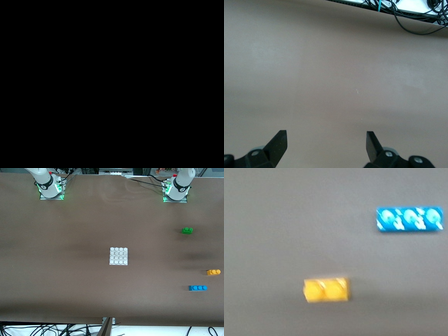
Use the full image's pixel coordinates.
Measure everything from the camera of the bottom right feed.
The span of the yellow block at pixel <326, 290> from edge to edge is 35 mm.
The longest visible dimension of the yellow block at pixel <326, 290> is 68 mm.
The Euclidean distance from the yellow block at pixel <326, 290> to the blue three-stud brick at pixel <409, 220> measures 156 mm.
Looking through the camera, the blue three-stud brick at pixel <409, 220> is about 423 mm away.
